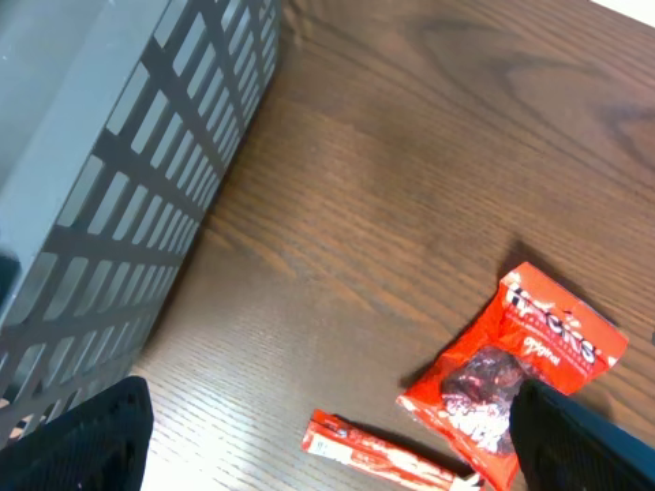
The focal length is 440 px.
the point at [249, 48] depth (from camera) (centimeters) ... 26.0
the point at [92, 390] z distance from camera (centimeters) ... 25.5
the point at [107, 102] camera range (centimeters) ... 12.1
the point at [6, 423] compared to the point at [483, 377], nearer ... point at [6, 423]
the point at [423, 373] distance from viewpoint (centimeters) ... 37.3
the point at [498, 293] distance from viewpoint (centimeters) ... 37.0
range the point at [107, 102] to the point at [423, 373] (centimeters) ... 32.4
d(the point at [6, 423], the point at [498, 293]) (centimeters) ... 33.6
